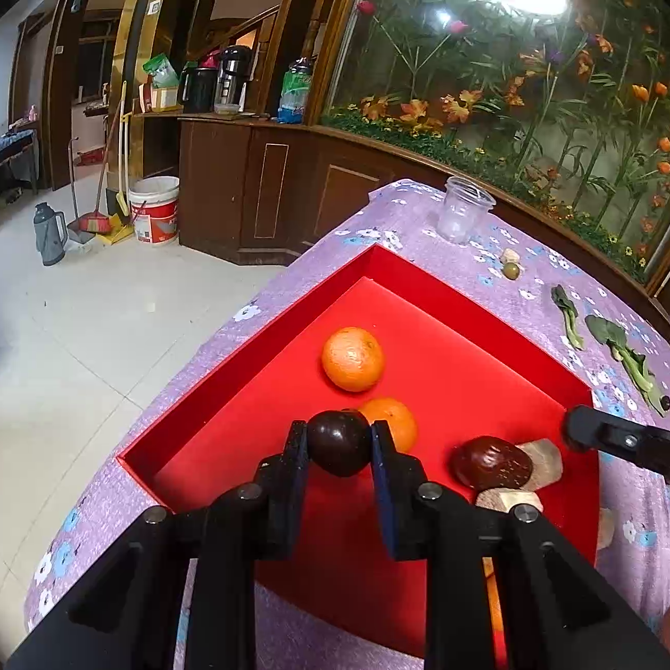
For a vector drawn from the orange located at (351, 356) to the green fruit located at (511, 270) in image coordinates, does its horizontal component point left or right?

right

Pushing the green fruit located at (511, 270) in a straight line until it touches the orange located at (351, 356): which way does the green fruit located at (511, 270) travel in the camera's view, right or left?

left

If the camera moved only as far as the green fruit located at (511, 270) is away, would it still fall short of the orange located at (351, 356)?

no

Which of the orange located at (351, 356) or the green fruit located at (511, 270) could a straight wire from the camera reach using the shorter length?

the orange

Going by the picture, should the red tray located at (468, 378) be shifted right or left to make it less off-centre?

left

